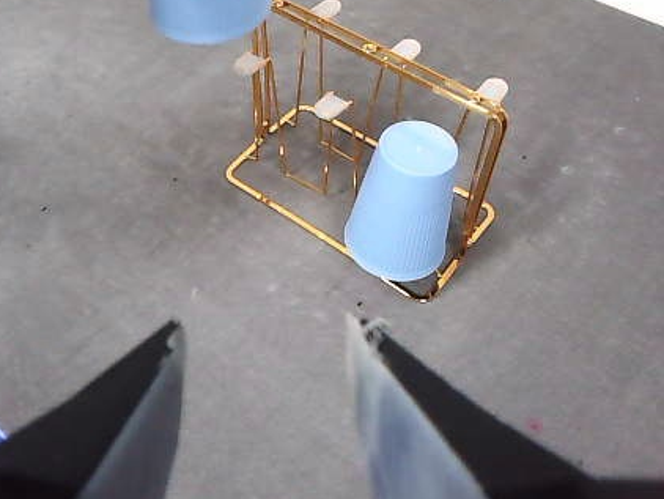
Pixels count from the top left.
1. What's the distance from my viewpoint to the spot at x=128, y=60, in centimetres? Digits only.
74.3
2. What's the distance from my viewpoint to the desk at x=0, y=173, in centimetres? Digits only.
64.2
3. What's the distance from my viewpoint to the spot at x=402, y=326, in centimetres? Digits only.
58.1
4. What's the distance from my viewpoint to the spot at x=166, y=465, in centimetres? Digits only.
11.5
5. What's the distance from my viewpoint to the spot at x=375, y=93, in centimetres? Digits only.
73.3
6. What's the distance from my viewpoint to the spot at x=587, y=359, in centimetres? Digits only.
57.4
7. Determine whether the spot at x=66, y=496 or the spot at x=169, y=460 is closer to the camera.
spot at x=66, y=496
